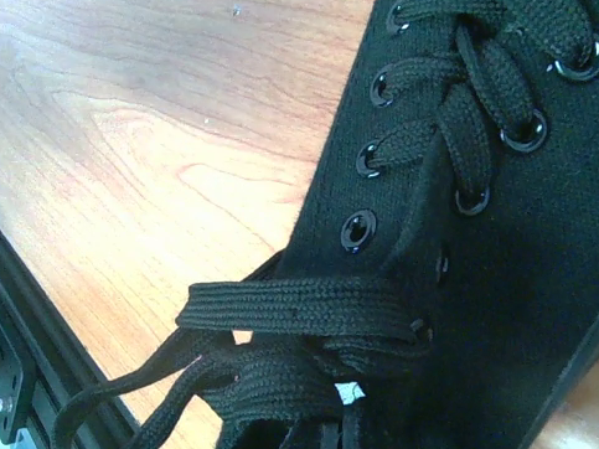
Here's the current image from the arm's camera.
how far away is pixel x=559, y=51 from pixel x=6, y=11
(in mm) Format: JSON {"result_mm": 476}
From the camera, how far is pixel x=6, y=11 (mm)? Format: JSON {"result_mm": 433}
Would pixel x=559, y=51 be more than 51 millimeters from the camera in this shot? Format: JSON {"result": true}
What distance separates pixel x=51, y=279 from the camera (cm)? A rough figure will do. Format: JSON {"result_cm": 33}
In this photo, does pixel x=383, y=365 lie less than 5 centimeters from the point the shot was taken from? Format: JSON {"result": false}
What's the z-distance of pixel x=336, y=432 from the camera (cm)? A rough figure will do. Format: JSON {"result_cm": 7}
